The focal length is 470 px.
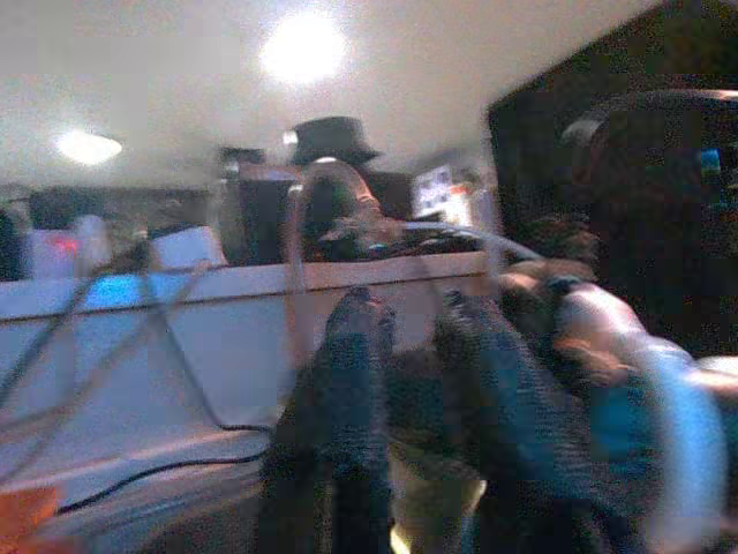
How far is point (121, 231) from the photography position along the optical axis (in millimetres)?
513

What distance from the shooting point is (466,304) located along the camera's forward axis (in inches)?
3.51

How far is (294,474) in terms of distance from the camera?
59 millimetres

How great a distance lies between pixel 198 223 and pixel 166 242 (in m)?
0.041

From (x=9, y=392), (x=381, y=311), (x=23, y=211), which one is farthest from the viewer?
(x=23, y=211)

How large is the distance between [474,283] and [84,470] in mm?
578

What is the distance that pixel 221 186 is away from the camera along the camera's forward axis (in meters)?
0.736

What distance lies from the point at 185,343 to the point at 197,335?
0.016 m

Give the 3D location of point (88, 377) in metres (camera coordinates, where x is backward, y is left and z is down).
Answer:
(-0.472, 0.288, 0.100)

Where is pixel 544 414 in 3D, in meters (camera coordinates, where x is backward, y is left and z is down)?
(-0.062, -0.023, 0.018)

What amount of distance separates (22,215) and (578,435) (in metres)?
0.610

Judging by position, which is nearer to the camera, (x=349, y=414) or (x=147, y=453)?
(x=349, y=414)

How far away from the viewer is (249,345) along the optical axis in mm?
563

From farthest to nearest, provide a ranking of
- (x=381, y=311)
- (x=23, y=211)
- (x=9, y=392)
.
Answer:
(x=23, y=211) > (x=9, y=392) > (x=381, y=311)

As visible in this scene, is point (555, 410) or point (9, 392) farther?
point (9, 392)

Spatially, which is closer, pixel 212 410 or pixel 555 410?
pixel 555 410

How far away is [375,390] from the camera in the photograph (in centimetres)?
6.7

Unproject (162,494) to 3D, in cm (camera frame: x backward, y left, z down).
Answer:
(-46.4, 20.9, 21.5)

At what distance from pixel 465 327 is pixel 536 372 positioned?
0.015 meters

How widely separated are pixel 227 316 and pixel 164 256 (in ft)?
0.331

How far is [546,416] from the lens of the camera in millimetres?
62

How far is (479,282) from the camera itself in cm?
77.4

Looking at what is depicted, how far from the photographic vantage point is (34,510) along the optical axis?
34.1 centimetres
